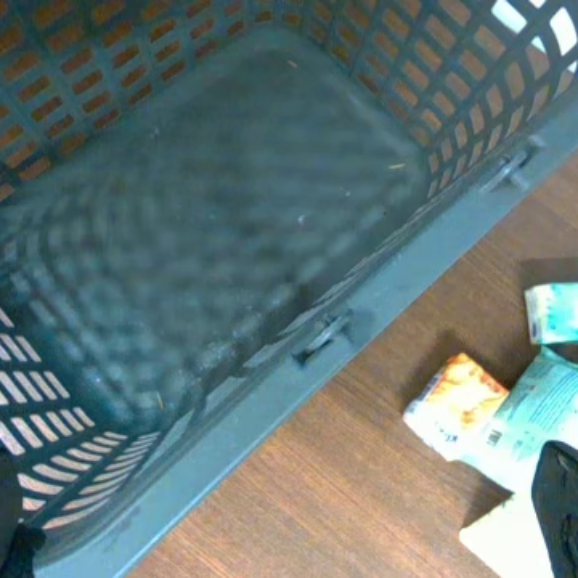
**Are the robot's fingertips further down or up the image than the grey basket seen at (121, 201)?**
Down

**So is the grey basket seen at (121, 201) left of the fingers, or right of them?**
Left

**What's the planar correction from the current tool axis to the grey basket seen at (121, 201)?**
12.9 centimeters left, then 4.8 centimeters down

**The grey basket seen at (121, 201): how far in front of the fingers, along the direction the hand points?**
Roughly 33.4 centimeters

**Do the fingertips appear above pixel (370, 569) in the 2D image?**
Yes

